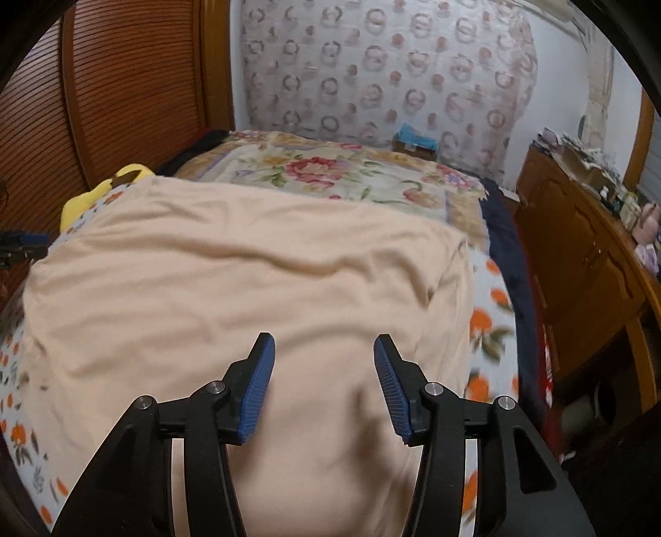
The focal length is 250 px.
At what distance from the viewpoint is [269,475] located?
0.114m

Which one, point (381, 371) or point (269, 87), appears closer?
point (381, 371)

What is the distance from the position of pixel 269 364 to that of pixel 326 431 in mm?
66

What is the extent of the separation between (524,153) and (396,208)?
1585mm

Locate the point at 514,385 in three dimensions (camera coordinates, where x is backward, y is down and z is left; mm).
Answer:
(-147, 89, -154)

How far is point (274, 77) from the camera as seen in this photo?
1616mm

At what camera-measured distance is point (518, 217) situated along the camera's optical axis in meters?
1.532

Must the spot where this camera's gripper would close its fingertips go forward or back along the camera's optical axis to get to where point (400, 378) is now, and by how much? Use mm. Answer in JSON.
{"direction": "back", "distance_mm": 45}

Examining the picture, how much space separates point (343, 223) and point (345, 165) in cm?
93.0

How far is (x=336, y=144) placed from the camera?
1.238m

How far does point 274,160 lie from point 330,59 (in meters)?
1.161

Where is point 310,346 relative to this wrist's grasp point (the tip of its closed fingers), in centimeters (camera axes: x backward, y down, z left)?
(-3.4, 1.1, 0.9)

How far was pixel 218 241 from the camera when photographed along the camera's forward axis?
0.229 meters

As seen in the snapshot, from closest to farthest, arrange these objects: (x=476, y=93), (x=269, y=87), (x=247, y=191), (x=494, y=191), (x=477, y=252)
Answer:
(x=477, y=252) → (x=247, y=191) → (x=494, y=191) → (x=476, y=93) → (x=269, y=87)

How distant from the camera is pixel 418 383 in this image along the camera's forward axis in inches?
3.19

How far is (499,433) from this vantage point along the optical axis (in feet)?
0.167

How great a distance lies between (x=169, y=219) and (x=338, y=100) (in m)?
1.889

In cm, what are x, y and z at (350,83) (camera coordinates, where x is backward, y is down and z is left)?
(-151.6, -143.4, -20.4)

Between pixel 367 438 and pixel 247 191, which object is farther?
pixel 247 191

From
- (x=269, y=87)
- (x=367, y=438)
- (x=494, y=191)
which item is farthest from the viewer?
(x=269, y=87)

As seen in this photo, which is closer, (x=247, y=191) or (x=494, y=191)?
(x=247, y=191)

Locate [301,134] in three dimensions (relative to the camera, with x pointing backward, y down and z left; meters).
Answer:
(-1.937, -1.193, 0.184)

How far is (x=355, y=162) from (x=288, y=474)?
3.891ft

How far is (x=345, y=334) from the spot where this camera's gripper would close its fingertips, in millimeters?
42

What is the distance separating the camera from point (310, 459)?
0.124 meters

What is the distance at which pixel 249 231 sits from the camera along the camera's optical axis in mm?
247

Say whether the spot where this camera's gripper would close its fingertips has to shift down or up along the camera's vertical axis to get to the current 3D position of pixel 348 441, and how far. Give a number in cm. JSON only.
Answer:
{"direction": "down", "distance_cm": 6.4}
